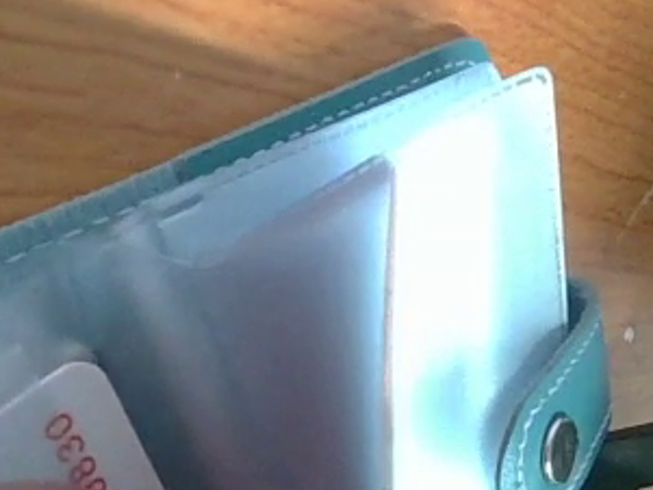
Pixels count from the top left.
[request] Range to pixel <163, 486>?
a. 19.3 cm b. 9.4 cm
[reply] b
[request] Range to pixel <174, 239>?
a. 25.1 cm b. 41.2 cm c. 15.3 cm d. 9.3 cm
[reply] d
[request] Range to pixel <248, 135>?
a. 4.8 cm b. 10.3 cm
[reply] b
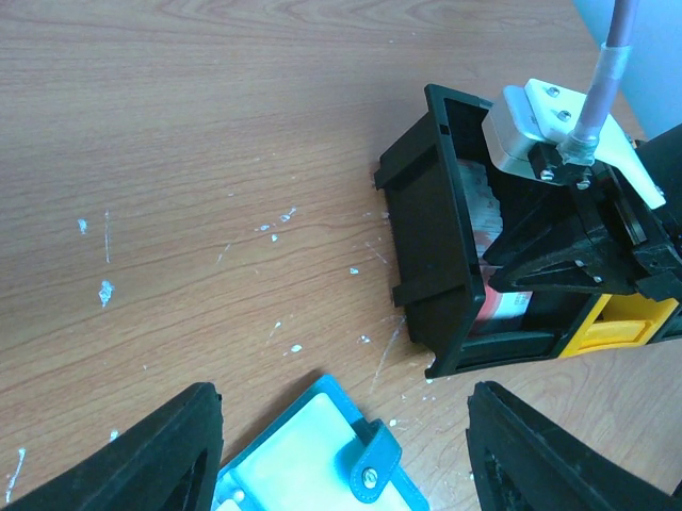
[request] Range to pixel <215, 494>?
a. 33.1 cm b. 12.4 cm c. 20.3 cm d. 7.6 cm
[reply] c
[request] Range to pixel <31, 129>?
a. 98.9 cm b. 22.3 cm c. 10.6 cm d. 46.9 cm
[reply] b
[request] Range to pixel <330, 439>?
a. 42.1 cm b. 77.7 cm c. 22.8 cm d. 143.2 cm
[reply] c
